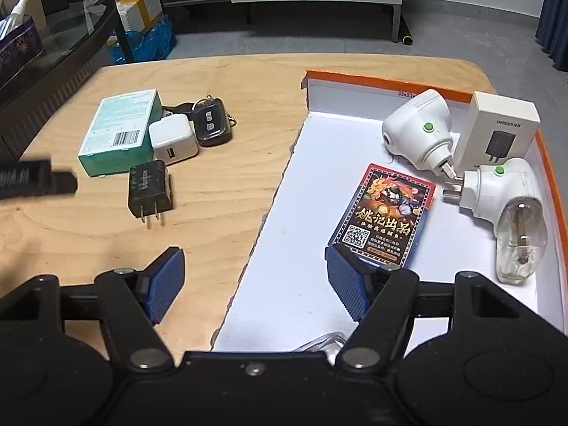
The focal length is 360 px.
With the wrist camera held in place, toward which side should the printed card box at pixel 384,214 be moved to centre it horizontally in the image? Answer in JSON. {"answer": "left"}
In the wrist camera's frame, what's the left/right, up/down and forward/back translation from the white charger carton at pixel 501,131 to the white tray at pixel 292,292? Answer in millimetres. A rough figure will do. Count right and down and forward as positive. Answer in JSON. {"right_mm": -166, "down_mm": 113, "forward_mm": 2}
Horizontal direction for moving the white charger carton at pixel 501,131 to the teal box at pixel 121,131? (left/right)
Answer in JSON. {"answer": "left"}
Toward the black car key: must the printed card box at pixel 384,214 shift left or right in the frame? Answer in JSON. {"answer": "left"}
